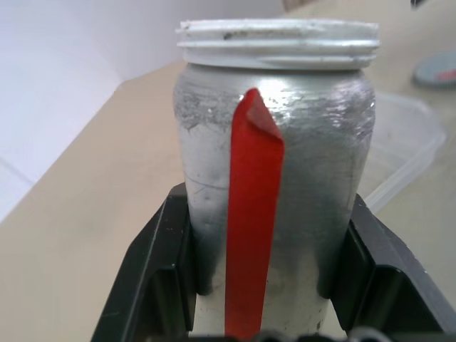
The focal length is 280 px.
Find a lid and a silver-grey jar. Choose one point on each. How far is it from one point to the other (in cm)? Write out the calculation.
Lid: pixel (304, 44), depth ~ 5.2 cm
Silver-grey jar: pixel (317, 94), depth ~ 5.5 cm
Gap across the image ~ 0.9 cm
Depth gap = 5.5 - 5.2 = 0.3 cm
Total distance = sqrt(gap across the image**2 + depth gap**2) = sqrt(0.9**2 + 0.3**2) = 0.9 cm
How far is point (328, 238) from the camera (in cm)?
6.3
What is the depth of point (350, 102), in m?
0.056
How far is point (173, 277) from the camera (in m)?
0.059
